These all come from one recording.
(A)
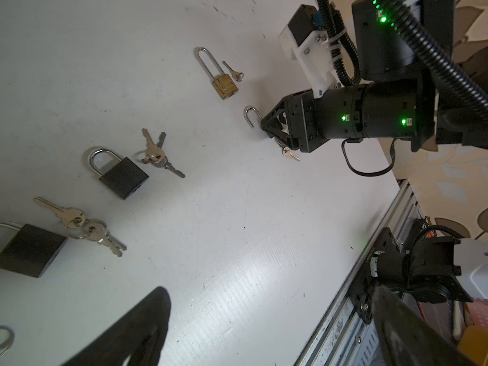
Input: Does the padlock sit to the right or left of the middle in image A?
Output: left
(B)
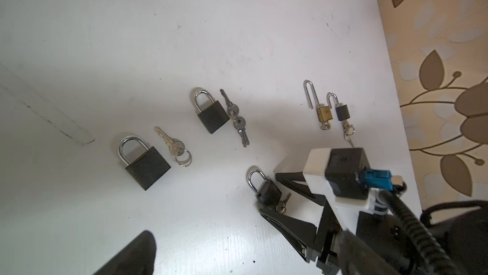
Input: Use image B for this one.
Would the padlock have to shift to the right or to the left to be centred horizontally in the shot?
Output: right
